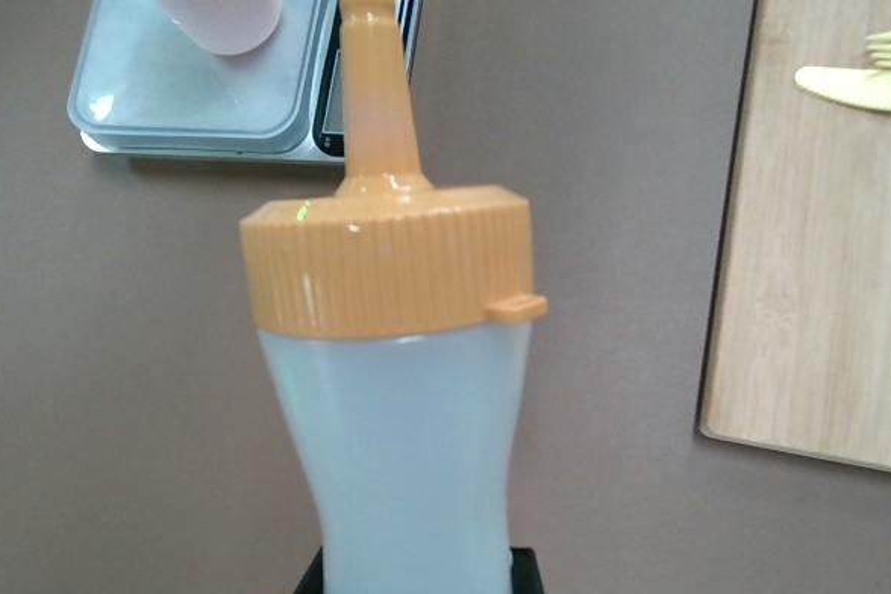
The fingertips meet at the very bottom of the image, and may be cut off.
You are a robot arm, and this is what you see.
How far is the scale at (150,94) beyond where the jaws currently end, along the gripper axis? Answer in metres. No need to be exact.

0.20 metres

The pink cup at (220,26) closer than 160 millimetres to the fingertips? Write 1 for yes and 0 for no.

0

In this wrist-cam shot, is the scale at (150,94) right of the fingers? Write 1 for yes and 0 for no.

0

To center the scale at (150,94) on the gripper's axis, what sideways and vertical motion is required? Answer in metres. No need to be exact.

left 0.17 metres, then up 0.20 metres

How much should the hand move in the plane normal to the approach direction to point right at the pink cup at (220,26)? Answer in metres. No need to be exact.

left 0.12 metres, then up 0.22 metres

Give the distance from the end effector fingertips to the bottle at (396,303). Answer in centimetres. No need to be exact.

10 centimetres

